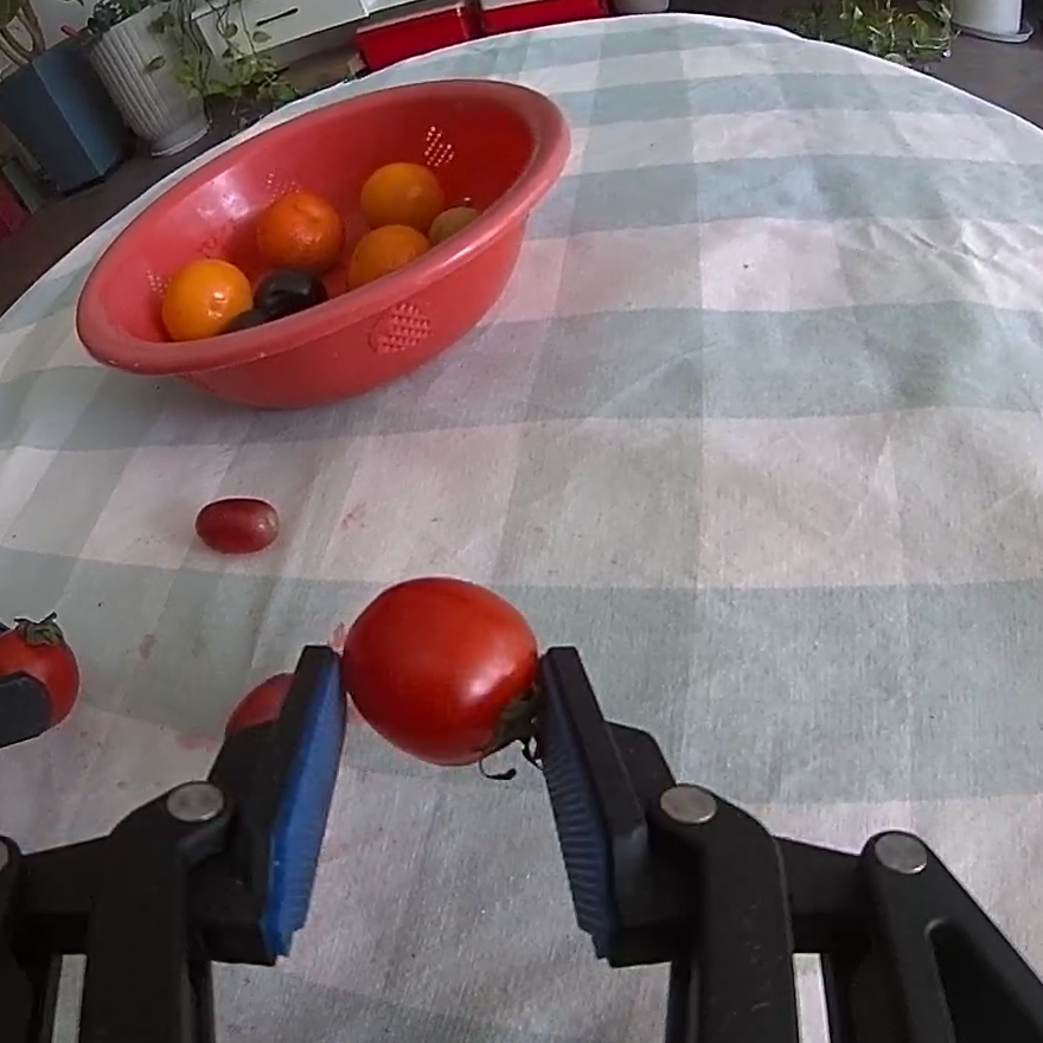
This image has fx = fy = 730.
[request] Not the length, the width: how wide is the larger red tomato at <436, 658> in cm?
[reply] 3.2
[request] How far apart are the orange at <206, 294> and the red colander bowl at <496, 145> in real space, point to point in cm?
[reply] 13.1
